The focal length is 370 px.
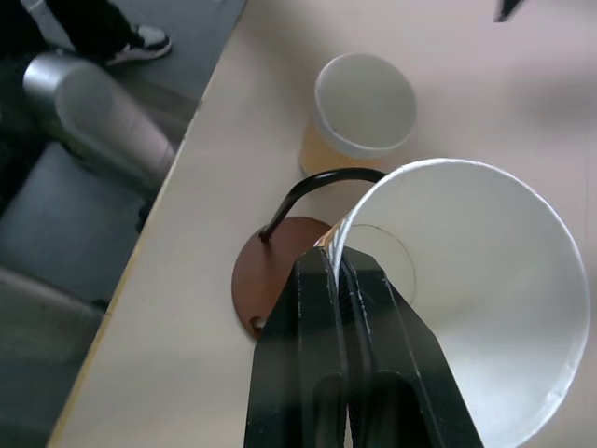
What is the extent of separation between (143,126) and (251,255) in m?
0.269

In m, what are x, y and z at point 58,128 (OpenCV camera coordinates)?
(-0.236, -0.096, 0.363)

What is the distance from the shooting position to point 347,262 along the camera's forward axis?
0.080 metres

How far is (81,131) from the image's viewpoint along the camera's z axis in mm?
375

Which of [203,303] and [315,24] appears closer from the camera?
[203,303]

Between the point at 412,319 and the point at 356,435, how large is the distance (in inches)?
0.91

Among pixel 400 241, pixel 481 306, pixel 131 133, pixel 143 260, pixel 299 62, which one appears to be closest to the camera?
pixel 481 306

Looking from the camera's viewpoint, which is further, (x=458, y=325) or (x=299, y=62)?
(x=299, y=62)

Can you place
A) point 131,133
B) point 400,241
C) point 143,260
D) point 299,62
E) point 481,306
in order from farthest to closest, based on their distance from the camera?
point 131,133, point 299,62, point 143,260, point 400,241, point 481,306

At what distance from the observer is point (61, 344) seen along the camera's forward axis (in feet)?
1.371

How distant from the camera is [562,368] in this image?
3.62 inches

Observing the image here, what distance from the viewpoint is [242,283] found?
0.271 m

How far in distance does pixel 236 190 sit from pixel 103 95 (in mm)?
215

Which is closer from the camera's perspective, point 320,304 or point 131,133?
point 320,304

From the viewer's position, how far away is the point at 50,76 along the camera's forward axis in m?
0.350

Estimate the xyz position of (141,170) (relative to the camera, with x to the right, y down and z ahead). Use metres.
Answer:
(-0.193, -0.069, 0.461)

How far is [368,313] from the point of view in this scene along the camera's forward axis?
2.60 inches

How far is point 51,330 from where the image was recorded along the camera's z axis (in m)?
0.402

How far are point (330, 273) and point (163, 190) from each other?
0.237m

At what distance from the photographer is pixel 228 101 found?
0.314m

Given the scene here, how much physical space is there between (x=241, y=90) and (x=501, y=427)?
0.986 feet

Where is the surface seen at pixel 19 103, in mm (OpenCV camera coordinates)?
(-272, -120, 359)

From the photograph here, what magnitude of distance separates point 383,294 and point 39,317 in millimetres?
431
